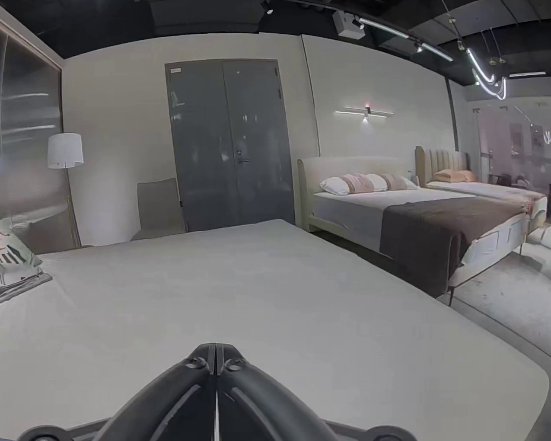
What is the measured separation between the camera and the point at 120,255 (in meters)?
0.982

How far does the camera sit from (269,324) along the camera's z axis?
1.579ft

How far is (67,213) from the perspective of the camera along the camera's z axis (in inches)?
81.66

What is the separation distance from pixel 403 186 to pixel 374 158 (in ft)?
1.996

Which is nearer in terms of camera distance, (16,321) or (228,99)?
(16,321)

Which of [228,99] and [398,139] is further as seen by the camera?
[398,139]

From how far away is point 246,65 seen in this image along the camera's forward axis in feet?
9.054

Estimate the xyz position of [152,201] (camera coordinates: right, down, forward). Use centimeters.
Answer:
(-106.0, -17.8, 194.7)

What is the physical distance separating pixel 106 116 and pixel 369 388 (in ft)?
10.626

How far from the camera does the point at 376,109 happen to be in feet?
11.439

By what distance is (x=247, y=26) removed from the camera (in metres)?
2.547

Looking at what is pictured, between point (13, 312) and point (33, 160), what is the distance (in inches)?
78.88

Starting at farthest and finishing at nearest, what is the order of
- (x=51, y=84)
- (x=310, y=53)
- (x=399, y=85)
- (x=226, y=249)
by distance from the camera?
(x=399, y=85) > (x=310, y=53) > (x=51, y=84) > (x=226, y=249)

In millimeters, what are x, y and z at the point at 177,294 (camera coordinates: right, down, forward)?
(-264, 203, 613)

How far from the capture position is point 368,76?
337.3 centimetres

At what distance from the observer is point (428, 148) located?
388.9 centimetres

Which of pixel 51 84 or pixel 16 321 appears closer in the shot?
pixel 16 321

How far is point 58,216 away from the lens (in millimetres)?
1887

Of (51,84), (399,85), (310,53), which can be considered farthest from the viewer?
(399,85)

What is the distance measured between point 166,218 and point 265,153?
5.168 ft

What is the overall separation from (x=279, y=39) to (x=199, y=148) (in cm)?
194.7

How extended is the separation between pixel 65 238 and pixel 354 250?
301.3 centimetres

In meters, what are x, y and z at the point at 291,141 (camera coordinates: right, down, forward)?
(0.237, -1.018, 3.115)
